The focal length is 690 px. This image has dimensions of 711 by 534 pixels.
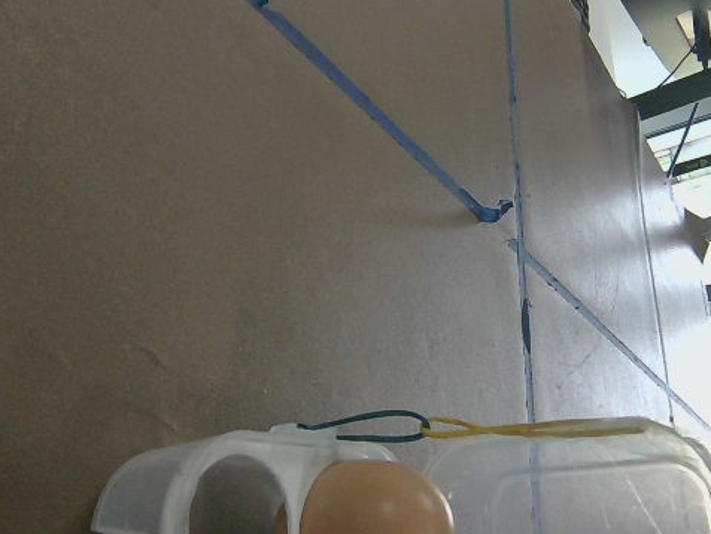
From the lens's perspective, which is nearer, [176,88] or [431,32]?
[176,88]

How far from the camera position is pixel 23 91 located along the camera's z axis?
7.79 inches

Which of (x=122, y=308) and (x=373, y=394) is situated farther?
(x=373, y=394)

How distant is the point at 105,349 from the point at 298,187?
4.75 inches

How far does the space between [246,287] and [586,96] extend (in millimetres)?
626

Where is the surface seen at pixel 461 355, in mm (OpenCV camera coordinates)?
(59, 49, 381)

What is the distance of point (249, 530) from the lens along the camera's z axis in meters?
0.219

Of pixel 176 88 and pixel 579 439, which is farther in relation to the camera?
pixel 176 88

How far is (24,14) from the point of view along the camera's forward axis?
0.671ft

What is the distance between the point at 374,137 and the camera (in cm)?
35.7

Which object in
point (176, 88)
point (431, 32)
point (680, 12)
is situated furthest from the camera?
point (680, 12)

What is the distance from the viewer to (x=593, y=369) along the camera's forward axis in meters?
0.571

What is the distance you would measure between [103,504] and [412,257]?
0.698 ft

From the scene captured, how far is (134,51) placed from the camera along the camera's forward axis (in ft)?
0.775

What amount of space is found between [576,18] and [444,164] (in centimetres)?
49.8

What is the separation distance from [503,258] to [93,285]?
314mm

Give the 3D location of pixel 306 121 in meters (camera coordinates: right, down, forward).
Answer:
(-0.022, -0.064, 0.309)

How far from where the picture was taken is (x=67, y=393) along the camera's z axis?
0.611 ft

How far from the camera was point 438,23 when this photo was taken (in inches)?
18.15

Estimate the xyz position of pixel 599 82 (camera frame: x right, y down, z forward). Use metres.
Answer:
(0.297, -0.223, 0.845)

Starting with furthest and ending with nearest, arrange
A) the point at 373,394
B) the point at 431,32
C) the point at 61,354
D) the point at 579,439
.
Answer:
1. the point at 431,32
2. the point at 373,394
3. the point at 579,439
4. the point at 61,354

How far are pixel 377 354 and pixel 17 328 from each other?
16.7cm

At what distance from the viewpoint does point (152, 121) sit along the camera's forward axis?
235mm
